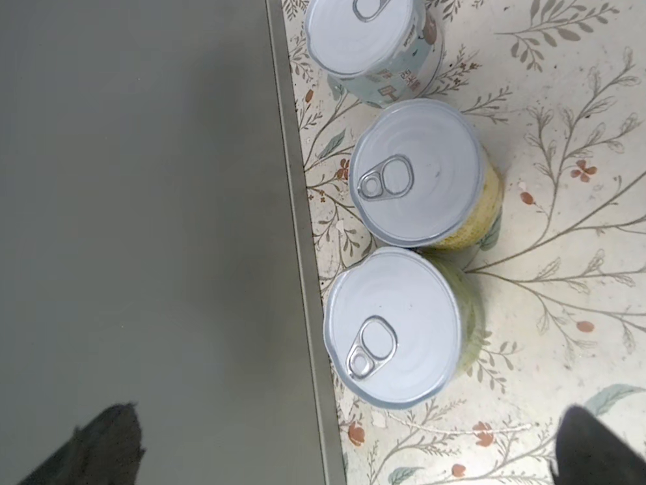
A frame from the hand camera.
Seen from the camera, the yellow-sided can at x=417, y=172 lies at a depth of 23.3cm.
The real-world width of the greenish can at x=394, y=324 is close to 7.5cm.
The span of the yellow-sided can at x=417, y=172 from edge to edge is 7.9cm.
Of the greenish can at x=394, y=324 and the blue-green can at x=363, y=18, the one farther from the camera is the blue-green can.
